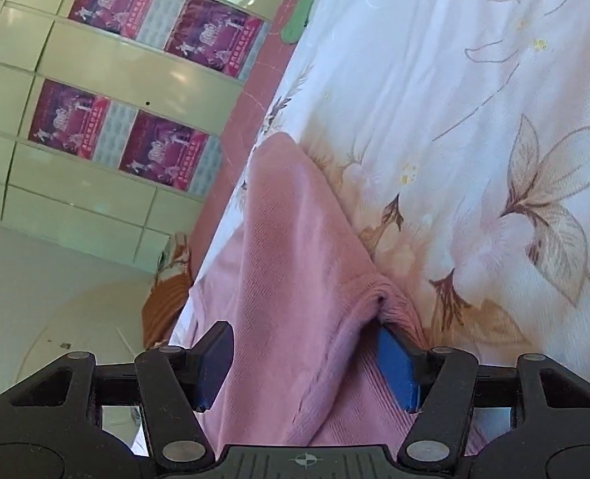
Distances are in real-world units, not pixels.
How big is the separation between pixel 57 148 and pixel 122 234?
682 mm

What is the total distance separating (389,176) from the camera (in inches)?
7.98

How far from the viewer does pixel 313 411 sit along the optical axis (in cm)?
14.7

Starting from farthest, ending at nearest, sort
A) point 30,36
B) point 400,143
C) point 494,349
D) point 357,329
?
point 30,36 > point 400,143 > point 357,329 > point 494,349

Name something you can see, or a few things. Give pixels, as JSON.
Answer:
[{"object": "pink sweater", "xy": [300, 268]}]

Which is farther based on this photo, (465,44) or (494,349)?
(465,44)

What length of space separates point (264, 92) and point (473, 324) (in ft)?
4.722

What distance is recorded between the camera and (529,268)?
0.120 meters

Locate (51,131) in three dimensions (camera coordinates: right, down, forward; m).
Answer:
(-1.421, -0.619, 2.066)

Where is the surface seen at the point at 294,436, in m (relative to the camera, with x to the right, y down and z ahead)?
(-0.001, 0.077, 0.150)

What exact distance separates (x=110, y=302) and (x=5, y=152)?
3.693ft

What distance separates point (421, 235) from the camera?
0.173m

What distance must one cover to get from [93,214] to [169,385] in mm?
2586

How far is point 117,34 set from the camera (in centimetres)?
194.8

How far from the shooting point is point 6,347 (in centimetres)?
150.1

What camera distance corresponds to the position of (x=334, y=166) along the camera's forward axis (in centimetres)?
24.8

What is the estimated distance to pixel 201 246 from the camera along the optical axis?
6.021ft

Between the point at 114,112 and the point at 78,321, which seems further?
the point at 114,112
